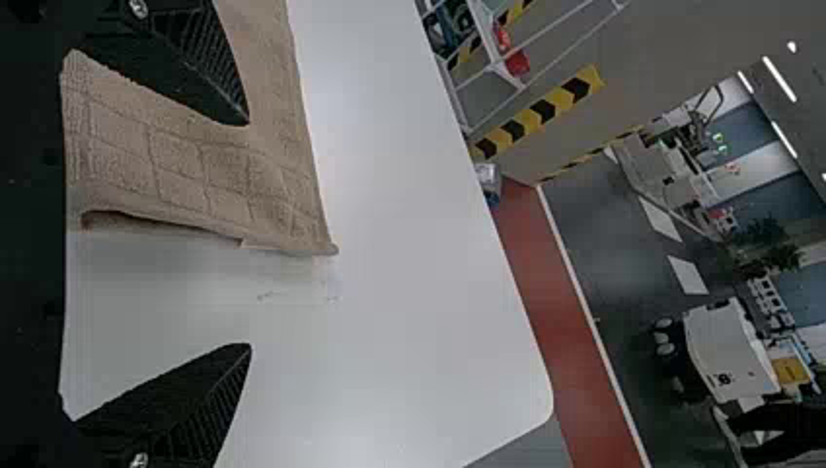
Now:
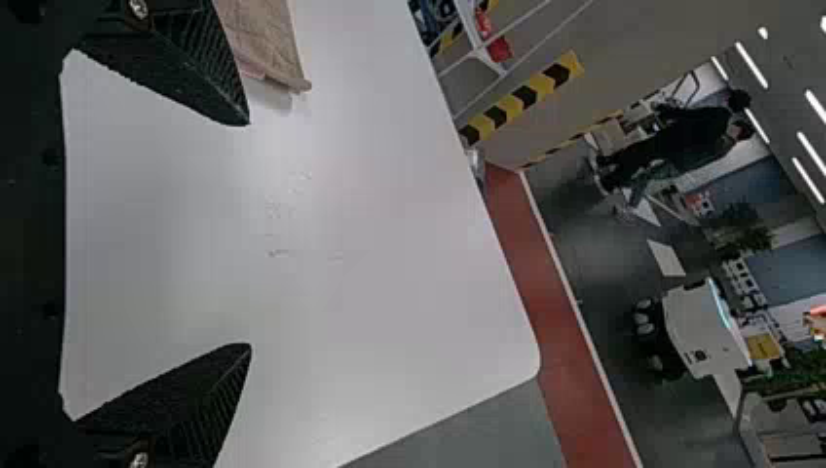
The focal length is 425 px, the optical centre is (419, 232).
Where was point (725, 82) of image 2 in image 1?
[750, 96]
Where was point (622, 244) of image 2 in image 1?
[642, 261]
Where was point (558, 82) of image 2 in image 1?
[577, 97]
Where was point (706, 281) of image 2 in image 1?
[730, 301]
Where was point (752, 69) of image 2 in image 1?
[780, 82]
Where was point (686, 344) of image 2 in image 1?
[709, 367]
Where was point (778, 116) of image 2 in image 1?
[807, 130]
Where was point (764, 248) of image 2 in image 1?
[792, 266]
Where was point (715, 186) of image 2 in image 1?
[739, 201]
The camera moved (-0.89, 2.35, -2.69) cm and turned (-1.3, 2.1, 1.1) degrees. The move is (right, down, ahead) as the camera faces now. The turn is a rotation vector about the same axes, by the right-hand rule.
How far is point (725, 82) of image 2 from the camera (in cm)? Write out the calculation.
In image 1: (750, 96)
Lens distortion: small
Corrected for the turn = (750, 96) rotated by (1.3, -2.1, -1.1) degrees = (725, 83)
Disparity in y = 83 - 82 = 1 px, too small to triangulate
Depth by eye: about 855.0 cm
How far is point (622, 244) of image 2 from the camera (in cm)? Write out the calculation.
In image 1: (642, 261)
Lens distortion: small
Corrected for the turn = (642, 261) rotated by (1.3, -2.1, -1.1) degrees = (623, 247)
Disparity in y = 247 - 244 = 3 px, too small to triangulate
Depth by eye: about 471.6 cm
